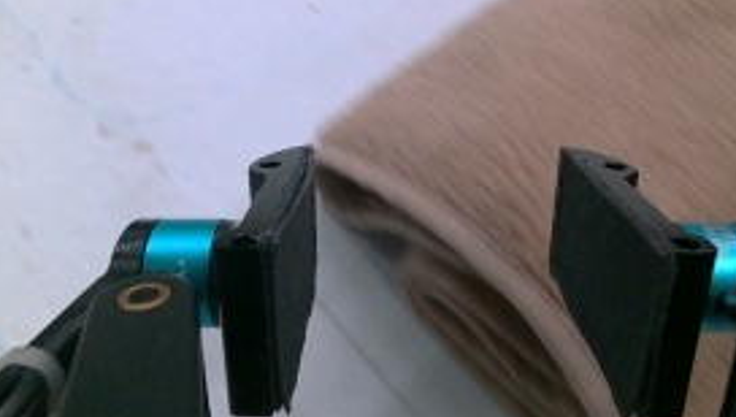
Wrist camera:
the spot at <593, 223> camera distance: 9 centimetres
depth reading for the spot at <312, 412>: 15 centimetres
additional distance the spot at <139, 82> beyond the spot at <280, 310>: 12 centimetres
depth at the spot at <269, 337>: 8 centimetres
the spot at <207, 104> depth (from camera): 20 centimetres
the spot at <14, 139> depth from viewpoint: 19 centimetres
